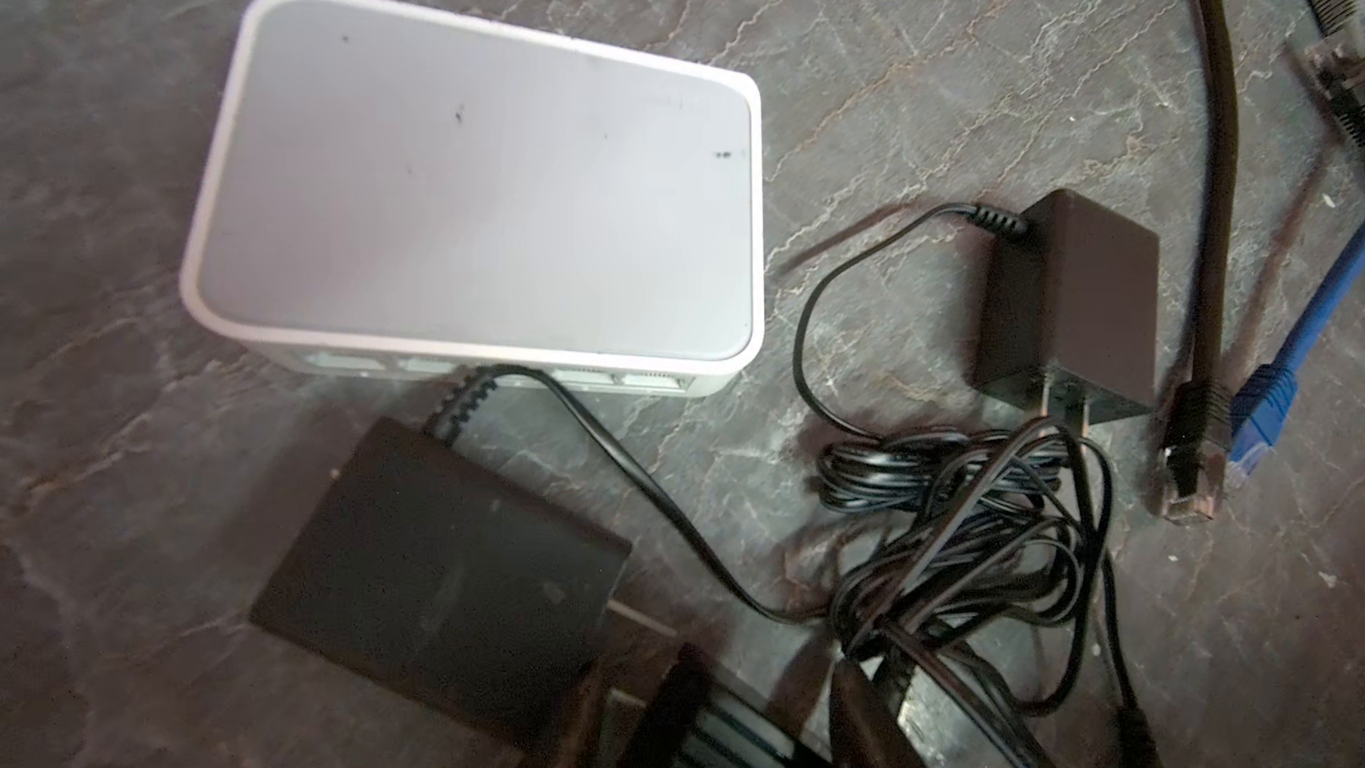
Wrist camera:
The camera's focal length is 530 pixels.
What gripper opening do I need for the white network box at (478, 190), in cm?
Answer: Something like 7.1 cm.
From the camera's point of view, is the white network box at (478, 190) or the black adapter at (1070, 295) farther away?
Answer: The black adapter is the farther one.
